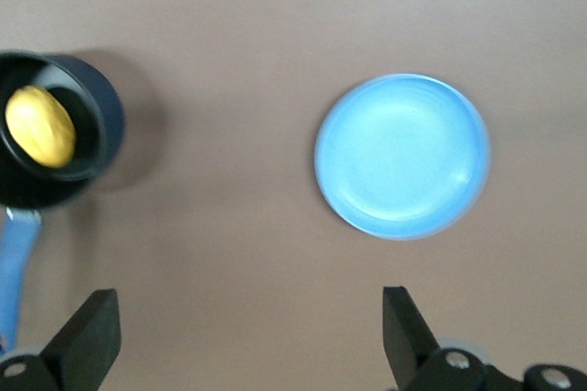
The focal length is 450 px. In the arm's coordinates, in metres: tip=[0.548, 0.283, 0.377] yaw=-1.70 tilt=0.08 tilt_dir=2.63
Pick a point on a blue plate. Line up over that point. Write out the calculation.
Blue plate: pixel (402, 144)
Spot straight below the gripper: (277, 120)
Error right in the image ≈ 0.148 m
Error up in the image ≈ -0.029 m
Image right, in the arm's axes = (cos(yaw), sin(yaw)) = (cos(-1.70), sin(-1.70)) = (-0.129, -0.992)
Image up, in the arm's axes = (-sin(yaw), cos(yaw)) = (0.992, -0.129)
Move = error right · image right + error up · image up = 0.148 · (-0.129, -0.992) + (-0.029) · (0.992, -0.129) = (-0.048, -0.143) m
Goal = tip + move = (0.548, 0.283) + (-0.048, -0.143) = (0.500, 0.140) m
Length of the move = √((-0.048)² + (-0.143)²) = 0.151 m
Already lined up (within 0.02 m)? 0.151 ≥ 0.02, so no
